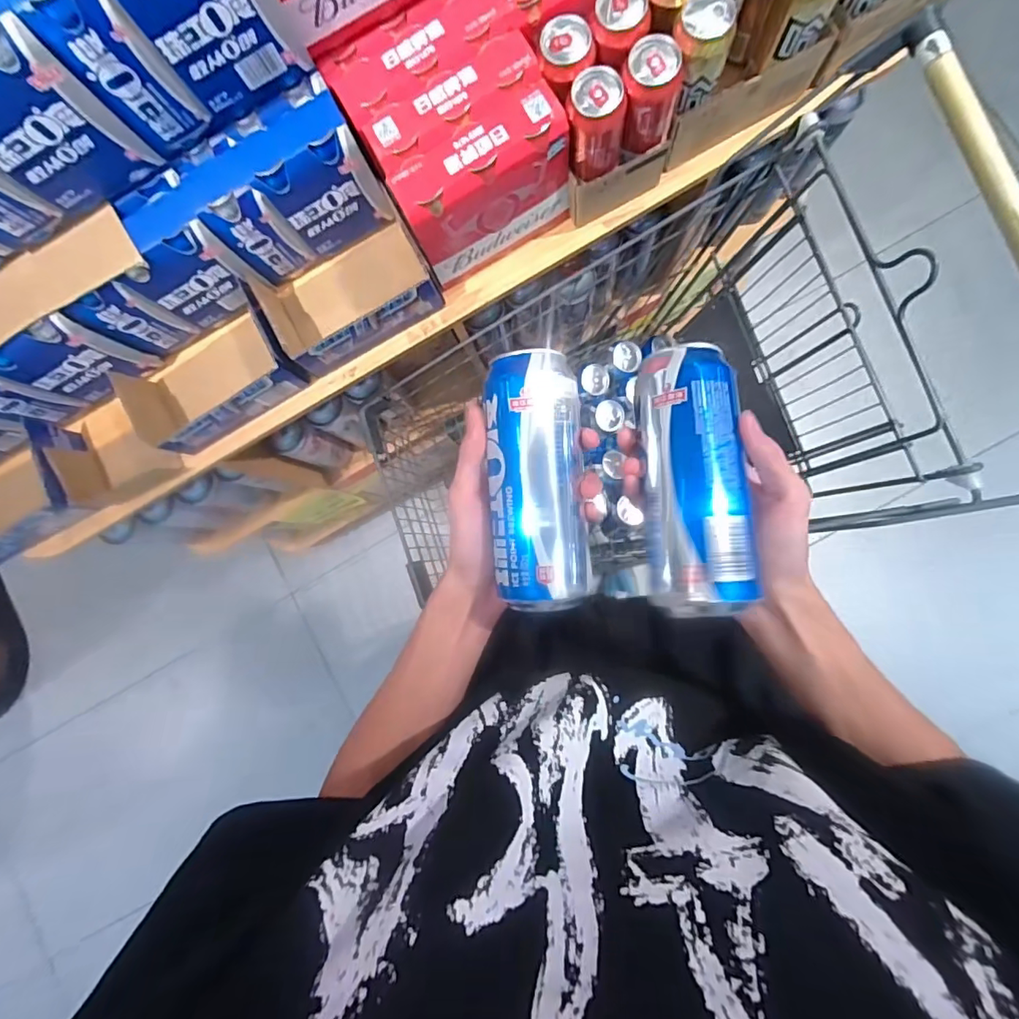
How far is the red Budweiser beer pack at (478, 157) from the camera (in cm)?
62.0
